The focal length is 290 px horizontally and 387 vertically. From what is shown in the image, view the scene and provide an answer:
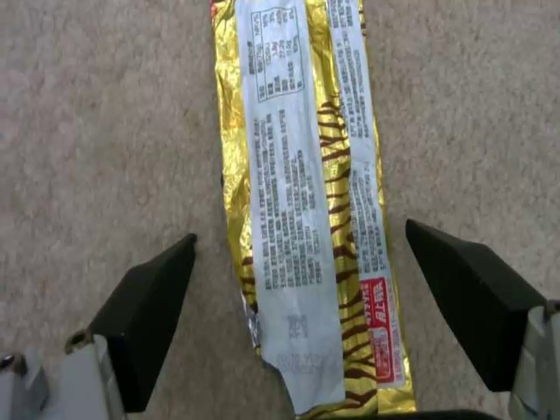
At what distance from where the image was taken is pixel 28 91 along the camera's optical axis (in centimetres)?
12.3

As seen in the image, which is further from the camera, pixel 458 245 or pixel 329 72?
pixel 329 72

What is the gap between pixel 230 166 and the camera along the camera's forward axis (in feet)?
0.40

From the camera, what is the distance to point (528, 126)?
0.453ft

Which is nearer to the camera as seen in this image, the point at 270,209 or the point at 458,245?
the point at 458,245

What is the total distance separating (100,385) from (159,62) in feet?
0.33

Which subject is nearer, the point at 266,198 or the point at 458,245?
the point at 458,245

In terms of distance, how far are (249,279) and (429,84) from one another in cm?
10.7

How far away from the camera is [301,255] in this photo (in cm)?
12.1

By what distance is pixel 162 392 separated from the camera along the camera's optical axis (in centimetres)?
11.9

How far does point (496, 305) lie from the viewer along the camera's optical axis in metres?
0.08

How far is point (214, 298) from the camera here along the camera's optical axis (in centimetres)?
12.1

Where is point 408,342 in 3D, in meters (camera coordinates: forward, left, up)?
(0.124, -0.055, -0.044)

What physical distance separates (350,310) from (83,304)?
0.11m

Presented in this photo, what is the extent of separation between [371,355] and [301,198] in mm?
57

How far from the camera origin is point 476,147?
0.14 meters

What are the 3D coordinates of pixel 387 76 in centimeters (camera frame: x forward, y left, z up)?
(13.6, -5.0, 4.6)

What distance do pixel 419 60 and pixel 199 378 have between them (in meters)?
0.15

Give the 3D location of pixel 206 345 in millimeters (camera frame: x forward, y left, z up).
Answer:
(120, 31, -43)

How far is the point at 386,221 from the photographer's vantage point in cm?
12.8

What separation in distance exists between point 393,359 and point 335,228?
0.05m
